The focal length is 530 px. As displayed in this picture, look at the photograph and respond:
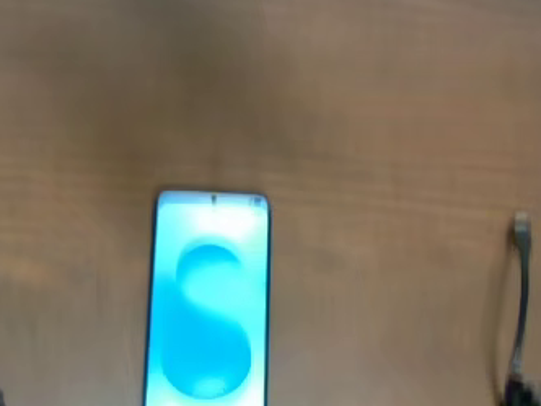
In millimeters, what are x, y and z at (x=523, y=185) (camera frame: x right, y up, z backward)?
(188, 13, -398)

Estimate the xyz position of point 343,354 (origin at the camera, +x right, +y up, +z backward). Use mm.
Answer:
(47, -100, -345)

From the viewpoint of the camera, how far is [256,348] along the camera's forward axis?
0.328 metres

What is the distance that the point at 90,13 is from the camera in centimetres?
36.4

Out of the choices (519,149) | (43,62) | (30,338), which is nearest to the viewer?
(30,338)

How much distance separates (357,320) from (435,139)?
5.71 inches

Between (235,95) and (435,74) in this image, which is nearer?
(235,95)

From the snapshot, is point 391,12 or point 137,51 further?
point 391,12

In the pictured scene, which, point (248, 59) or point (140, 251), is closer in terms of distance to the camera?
point (140, 251)

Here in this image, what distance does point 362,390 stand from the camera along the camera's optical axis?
342mm

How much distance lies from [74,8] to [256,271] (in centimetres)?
21.8

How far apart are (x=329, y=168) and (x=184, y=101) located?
11.0cm

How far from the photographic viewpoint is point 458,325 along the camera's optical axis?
1.195 ft

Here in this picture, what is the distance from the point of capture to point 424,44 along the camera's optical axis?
40.9 cm

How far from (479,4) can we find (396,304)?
0.248m

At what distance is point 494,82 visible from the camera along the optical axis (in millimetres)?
413

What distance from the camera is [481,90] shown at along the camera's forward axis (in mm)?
410

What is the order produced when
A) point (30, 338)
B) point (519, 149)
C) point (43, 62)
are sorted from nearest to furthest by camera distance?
point (30, 338) < point (43, 62) < point (519, 149)

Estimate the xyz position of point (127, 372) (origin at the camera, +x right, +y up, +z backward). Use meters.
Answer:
(-0.088, -0.104, -0.318)

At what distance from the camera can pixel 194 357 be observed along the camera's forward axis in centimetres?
32.0

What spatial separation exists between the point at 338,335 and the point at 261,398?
0.214 ft

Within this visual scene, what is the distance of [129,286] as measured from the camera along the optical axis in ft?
1.082

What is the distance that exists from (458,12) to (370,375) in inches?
11.20
